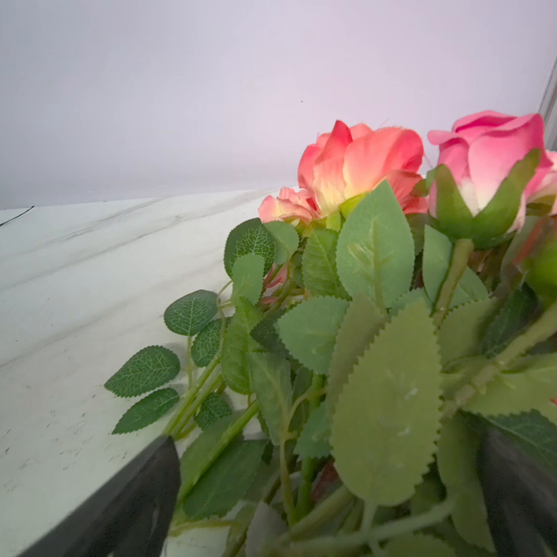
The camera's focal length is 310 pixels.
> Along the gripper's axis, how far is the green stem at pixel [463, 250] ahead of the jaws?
Approx. 4.9 cm.
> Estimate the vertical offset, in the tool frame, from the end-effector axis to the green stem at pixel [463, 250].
4.2 cm up.
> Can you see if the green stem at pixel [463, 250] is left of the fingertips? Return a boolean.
false
